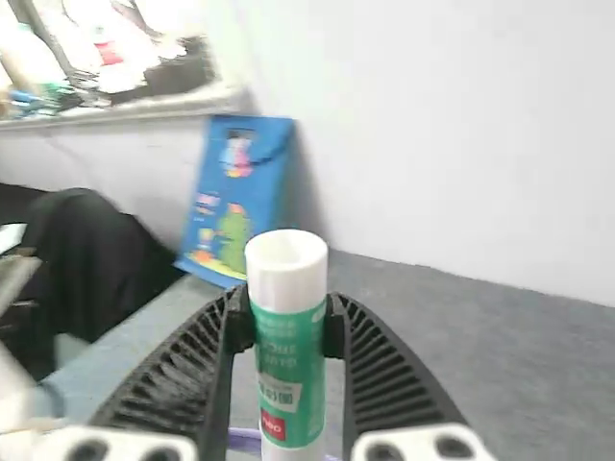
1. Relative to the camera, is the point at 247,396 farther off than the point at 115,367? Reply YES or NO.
NO
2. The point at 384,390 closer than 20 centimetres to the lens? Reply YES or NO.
YES
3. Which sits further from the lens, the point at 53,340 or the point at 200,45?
the point at 53,340
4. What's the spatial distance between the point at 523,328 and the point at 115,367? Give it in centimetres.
about 54.1 centimetres
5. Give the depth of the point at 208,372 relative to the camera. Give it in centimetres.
about 9.6 centimetres
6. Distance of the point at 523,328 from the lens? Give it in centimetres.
about 46.5 centimetres
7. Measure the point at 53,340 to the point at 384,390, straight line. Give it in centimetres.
about 101.1 centimetres
